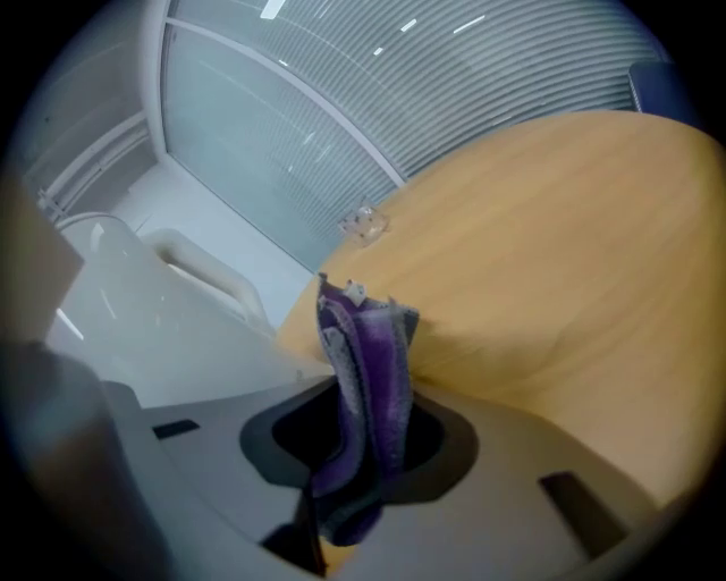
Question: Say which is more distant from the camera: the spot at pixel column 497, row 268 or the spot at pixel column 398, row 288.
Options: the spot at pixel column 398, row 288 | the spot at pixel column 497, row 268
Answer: the spot at pixel column 398, row 288

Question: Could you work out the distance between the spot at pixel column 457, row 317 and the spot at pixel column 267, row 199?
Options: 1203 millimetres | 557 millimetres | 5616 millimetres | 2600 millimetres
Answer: 1203 millimetres

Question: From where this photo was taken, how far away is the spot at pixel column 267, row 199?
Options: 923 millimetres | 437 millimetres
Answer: 923 millimetres

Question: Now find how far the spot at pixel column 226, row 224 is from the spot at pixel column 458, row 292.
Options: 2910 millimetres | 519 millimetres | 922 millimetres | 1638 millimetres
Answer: 1638 millimetres

